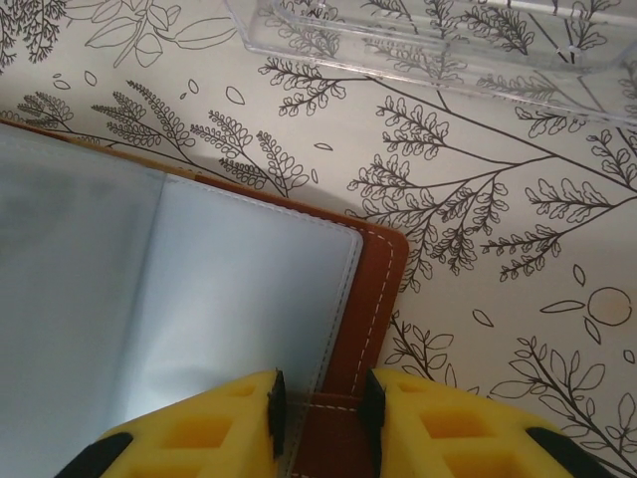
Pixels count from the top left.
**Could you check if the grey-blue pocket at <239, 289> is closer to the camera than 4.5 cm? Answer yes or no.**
No

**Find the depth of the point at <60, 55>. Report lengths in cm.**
11.9 cm

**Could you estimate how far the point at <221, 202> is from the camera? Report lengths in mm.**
101 mm

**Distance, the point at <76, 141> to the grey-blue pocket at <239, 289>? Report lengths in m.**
0.068 m

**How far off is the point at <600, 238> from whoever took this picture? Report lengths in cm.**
8.9 cm

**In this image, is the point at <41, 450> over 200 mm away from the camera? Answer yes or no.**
No

